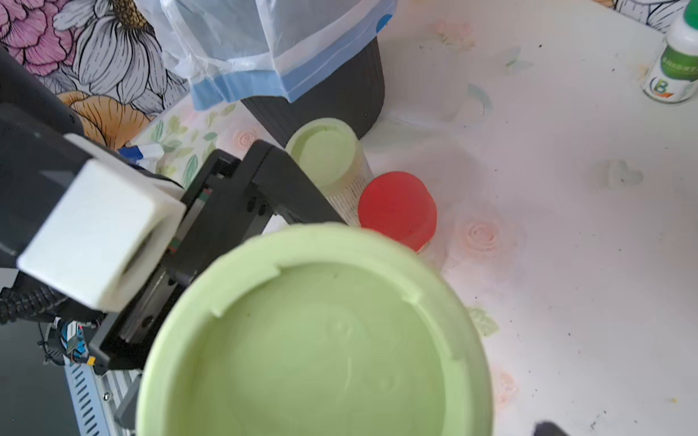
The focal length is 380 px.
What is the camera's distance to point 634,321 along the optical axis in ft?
1.194

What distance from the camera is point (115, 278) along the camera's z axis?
0.096 m

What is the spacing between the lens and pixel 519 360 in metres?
0.378

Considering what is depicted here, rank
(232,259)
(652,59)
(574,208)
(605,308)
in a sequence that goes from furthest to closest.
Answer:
(652,59) → (574,208) → (605,308) → (232,259)

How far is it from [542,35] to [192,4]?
17.33 inches

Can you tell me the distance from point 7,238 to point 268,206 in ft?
0.332

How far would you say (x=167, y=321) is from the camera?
0.253 ft

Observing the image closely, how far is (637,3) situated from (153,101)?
770mm

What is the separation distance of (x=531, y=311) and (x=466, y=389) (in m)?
0.357

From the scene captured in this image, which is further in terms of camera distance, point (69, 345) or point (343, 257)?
point (69, 345)

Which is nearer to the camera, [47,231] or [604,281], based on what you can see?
[47,231]

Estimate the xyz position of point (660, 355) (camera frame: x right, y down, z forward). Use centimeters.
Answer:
(28.5, 11.8, 34.9)

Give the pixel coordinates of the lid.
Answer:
[315, 385]

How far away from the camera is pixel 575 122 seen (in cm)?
45.5

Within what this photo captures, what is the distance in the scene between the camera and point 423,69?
54.9 cm

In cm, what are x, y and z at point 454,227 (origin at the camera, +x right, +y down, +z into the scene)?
(12.4, 1.1, 44.8)

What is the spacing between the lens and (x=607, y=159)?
429 millimetres

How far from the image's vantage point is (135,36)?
643 millimetres
